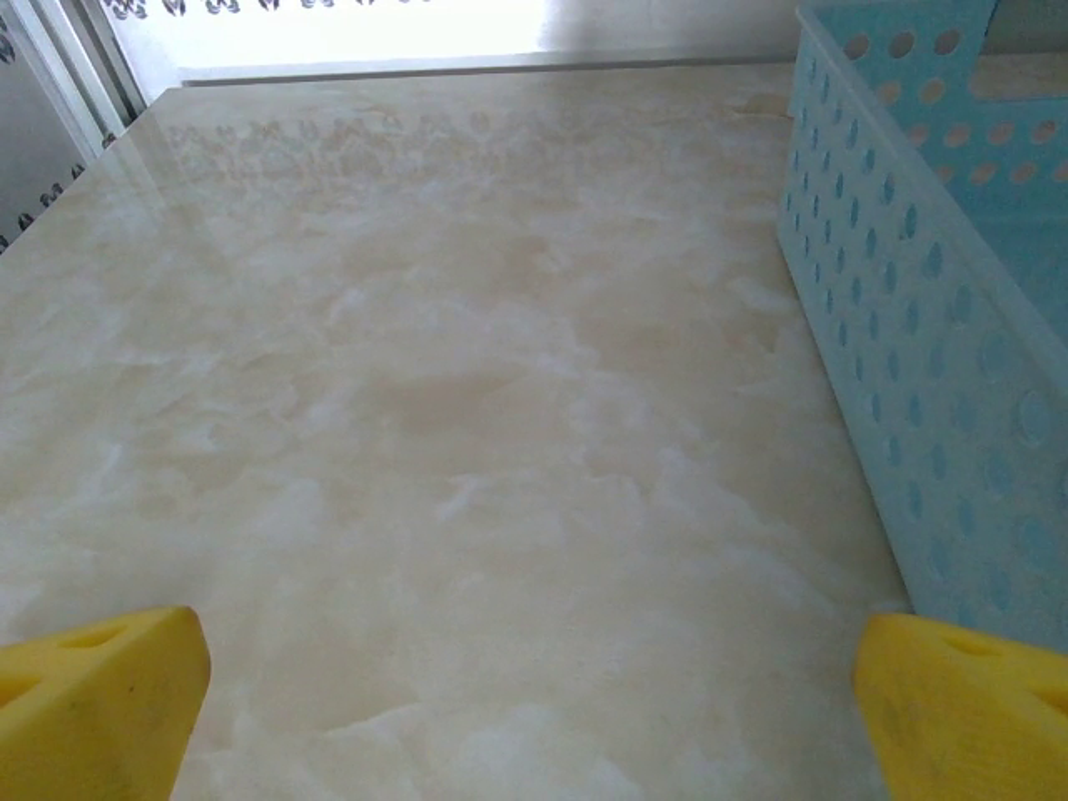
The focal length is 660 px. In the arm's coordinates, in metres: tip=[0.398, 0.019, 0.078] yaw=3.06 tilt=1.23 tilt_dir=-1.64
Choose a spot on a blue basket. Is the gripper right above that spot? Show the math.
Blue basket: at (935, 334)
Going straight down, the gripper lands at: (536, 775)
Error right in the picture ≈ 0.085 m
Error up in the picture ≈ 0.066 m
Picture right, in the arm's axes = (cos(yaw), sin(yaw)) = (cos(3.06), sin(3.06)) = (-0.997, 0.082)
Picture up, in the arm's axes = (-sin(yaw), cos(yaw)) = (-0.082, -0.997)
Move = error right × picture right + error up × picture up = 0.085 × (-0.997, 0.082) + 0.066 × (-0.082, -0.997) = (-0.090, -0.059) m
New position = tip + move = (0.398, 0.019) + (-0.090, -0.059) = (0.308, -0.040) m
Length of the move = √((-0.090)² + (-0.059)²) = 0.108 m
Lined up (within 0.02 m)? 0.108 ≥ 0.02, so no
